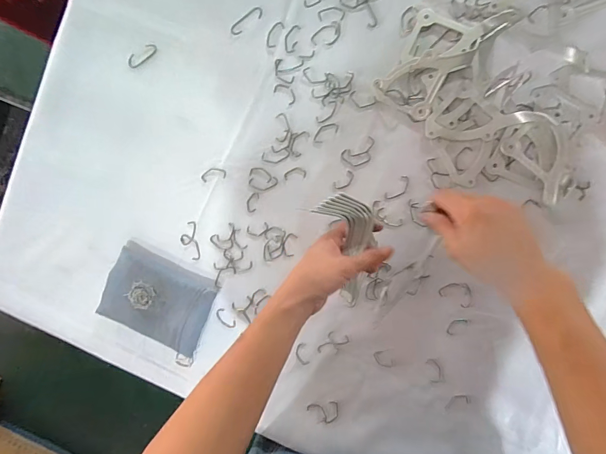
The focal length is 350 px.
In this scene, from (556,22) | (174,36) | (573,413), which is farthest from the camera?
(174,36)

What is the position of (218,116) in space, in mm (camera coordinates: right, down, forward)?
(-131, -170, 541)

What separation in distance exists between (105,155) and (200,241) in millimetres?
208

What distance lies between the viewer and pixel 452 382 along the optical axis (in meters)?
0.504

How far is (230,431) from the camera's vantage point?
0.295 m

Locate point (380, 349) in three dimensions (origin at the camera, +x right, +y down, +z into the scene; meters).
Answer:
(0.113, 0.179, 0.512)

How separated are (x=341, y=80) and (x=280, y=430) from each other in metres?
0.537

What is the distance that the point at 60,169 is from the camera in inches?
22.28

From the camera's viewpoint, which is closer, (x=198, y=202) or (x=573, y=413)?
(x=573, y=413)

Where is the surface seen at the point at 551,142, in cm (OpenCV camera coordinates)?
(33.1, -11.3, 46.9)

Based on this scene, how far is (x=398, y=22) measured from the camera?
499 mm

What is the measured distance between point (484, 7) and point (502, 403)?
1.813ft

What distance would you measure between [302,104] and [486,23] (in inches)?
10.72

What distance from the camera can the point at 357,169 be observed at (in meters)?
0.513

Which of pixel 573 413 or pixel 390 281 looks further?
pixel 390 281

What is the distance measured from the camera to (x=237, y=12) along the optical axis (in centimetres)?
52.8

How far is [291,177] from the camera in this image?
1.727 feet

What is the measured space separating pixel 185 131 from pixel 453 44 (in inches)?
16.25

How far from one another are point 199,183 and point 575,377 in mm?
492

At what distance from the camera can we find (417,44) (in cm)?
49.6

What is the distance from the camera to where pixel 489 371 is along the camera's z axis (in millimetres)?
497

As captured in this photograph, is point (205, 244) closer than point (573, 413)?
No

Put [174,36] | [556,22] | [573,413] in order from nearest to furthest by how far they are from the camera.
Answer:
[573,413]
[556,22]
[174,36]
